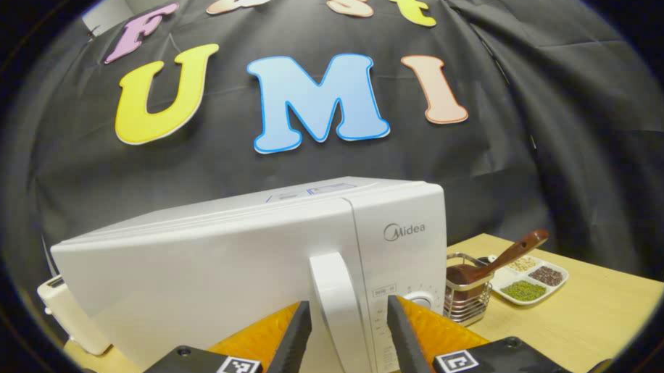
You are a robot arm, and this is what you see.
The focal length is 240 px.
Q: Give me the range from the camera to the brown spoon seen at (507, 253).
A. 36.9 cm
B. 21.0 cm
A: B
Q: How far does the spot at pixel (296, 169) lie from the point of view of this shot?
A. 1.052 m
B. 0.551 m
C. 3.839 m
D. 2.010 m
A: B
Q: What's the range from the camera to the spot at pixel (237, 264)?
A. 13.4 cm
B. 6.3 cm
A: A
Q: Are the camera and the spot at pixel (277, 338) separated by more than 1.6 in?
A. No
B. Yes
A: B
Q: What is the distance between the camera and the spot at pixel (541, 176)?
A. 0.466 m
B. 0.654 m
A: B
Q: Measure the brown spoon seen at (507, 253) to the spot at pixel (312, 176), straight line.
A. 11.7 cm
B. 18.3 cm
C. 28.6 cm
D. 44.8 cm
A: D
